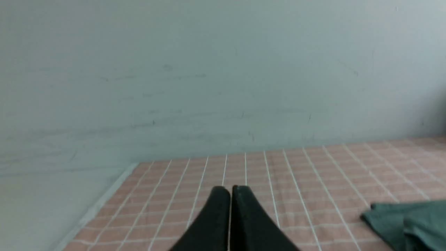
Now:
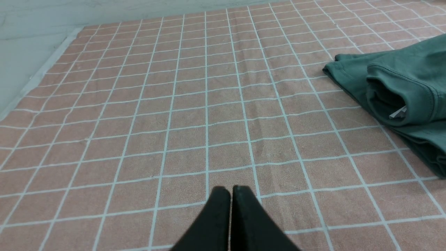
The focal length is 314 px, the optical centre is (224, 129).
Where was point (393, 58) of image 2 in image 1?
[428, 213]
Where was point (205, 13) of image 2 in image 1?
[245, 154]
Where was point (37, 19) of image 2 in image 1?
[102, 154]
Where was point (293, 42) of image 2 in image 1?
[328, 186]
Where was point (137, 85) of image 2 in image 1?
[182, 222]
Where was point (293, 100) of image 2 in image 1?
[333, 247]
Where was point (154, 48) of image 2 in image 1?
[199, 185]
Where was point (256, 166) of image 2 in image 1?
out of view
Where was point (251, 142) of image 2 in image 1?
out of view
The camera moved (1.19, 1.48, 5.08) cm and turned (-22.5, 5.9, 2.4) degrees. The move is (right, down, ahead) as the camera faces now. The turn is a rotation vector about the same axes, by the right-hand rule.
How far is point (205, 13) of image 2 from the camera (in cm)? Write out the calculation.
Same point in image 1: (245, 154)
Lens distortion: small
Without the rotation = (245, 154) rotated by (22.5, -5.9, -2.4) degrees = (211, 27)
Disparity in y = 27 − 13 = 14 px
Pixels from centre = 27 − 129 = -102 px
Depth = (focal length × move down − pixels from centre × move ahead) / disparity = (314 × 1.48 − (-102) × 5.08) / 14 = (464.72 − (-518.16)) / 14 = 982.88 / 14 = 70.2 cm
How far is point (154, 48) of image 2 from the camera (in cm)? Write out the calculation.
Same point in image 1: (199, 185)
Lens distortion: small
Without the rotation = (199, 185) rotated by (22.5, -5.9, -2.4) degrees = (165, 62)
Disparity in y = 62 − 48 = 14 px
Pixels from centre = 62 − 129 = -67 px
Depth = (focal length × move down − pixels from centre × move ahead) / disparity = (314 × 1.48 − (-67) × 5.08) / 14 = (464.72 − (-340.36)) / 14 = 805.08 / 14 = 57.5 cm
